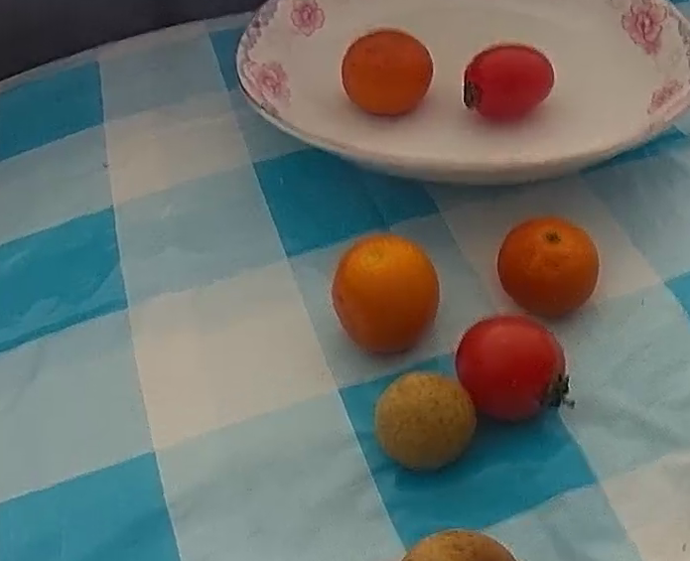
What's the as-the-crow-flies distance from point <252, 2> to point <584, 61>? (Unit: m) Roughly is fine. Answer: 0.17 m.
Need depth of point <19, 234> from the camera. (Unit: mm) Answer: 271 mm.
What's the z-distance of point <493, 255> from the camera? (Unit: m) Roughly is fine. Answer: 0.24 m.
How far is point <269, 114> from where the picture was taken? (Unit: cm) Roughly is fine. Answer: 25 cm.
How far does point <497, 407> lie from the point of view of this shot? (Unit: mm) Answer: 189 mm.
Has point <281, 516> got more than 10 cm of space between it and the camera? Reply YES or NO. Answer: YES.
